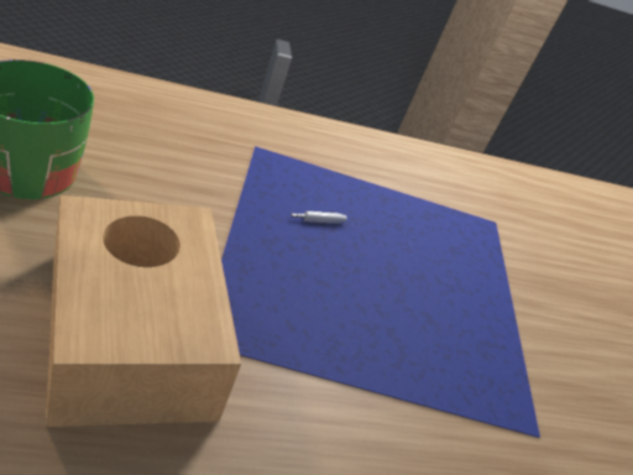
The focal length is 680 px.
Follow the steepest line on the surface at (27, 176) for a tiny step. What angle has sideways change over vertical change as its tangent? 7°
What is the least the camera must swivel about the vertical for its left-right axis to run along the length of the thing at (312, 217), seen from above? 16°
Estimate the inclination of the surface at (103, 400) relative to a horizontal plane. 90°
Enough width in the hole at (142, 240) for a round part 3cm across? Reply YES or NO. YES
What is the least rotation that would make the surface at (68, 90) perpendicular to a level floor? 2°
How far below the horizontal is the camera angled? 38°
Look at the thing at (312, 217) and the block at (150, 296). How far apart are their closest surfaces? 11cm
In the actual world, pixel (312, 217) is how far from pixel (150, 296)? 23cm
